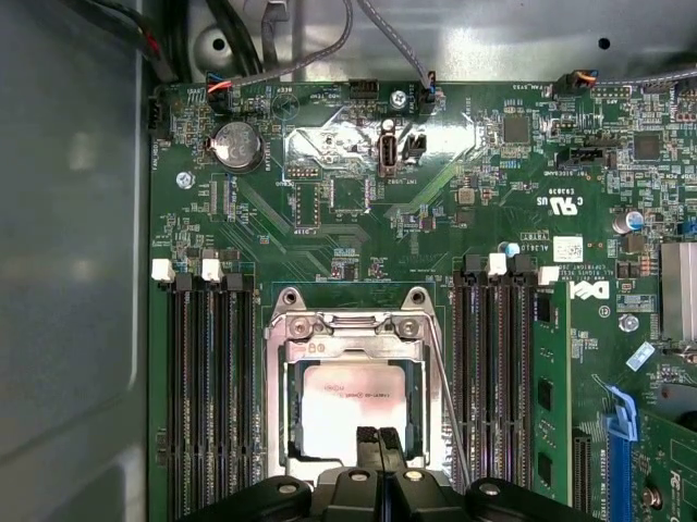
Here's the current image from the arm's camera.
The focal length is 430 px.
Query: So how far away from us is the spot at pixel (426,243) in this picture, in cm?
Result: 18.9 centimeters.
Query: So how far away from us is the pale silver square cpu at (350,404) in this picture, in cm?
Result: 17.9 centimeters.
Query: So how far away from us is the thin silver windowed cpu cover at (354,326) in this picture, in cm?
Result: 18.2 centimeters.
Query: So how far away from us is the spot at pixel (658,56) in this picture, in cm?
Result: 20.3 centimeters.
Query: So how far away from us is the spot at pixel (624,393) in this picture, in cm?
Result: 17.2 centimeters.
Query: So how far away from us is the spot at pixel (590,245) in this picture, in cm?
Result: 18.8 centimeters.
